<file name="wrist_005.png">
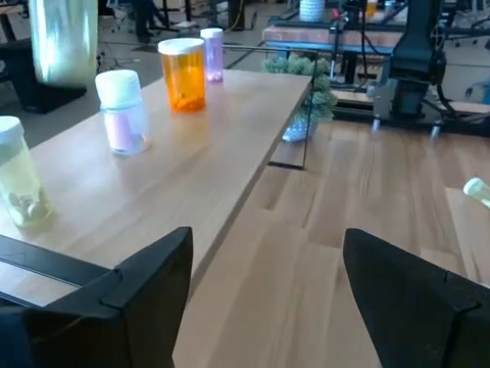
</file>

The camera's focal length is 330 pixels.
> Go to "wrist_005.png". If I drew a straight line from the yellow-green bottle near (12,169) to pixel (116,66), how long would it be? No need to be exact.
Looks like 4410 mm.
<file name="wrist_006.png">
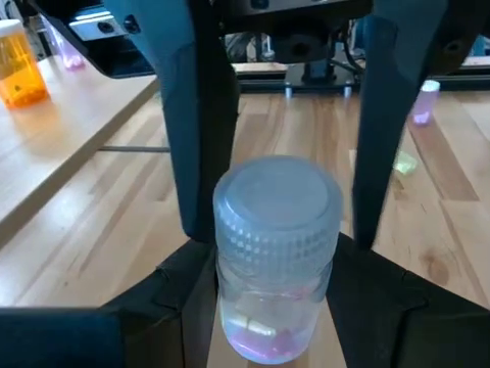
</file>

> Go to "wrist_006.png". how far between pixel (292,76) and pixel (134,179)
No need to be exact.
It's about 370 mm.
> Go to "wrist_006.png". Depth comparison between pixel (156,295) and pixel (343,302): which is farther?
I'd go with pixel (343,302).
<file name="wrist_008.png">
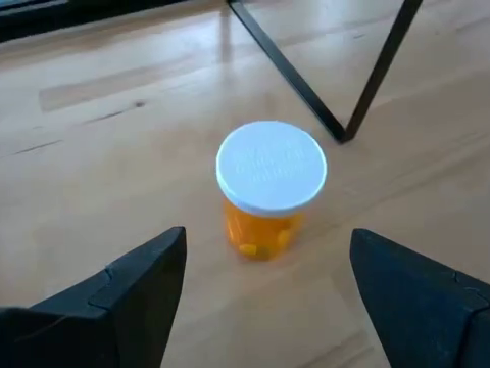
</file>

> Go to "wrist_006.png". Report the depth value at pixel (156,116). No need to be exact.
Estimated at 608 mm.
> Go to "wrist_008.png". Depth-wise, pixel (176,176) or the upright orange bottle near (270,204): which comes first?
It looks like the upright orange bottle near (270,204) is nearer.
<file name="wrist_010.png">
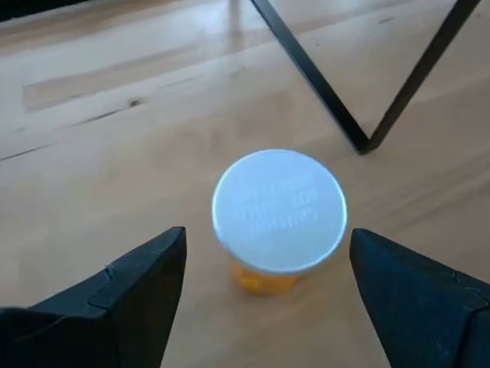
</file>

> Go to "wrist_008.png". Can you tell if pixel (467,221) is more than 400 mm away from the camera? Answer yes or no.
No.
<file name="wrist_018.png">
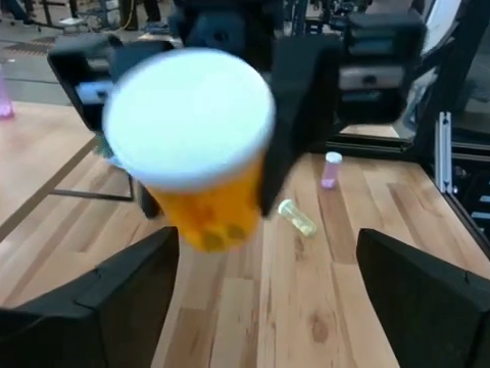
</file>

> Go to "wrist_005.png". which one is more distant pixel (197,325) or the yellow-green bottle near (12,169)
Probably pixel (197,325).
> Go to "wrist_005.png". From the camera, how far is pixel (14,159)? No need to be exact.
It's 184 mm away.
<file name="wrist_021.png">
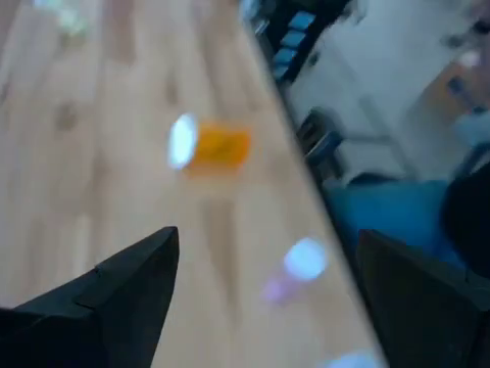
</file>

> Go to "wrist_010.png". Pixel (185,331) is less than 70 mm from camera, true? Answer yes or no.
No.
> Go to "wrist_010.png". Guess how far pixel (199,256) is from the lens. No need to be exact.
It's 164 mm away.
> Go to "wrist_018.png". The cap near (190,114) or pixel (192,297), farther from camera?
Pixel (192,297) sits farther back.
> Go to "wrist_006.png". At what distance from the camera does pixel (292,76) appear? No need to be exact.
Approximately 645 mm.
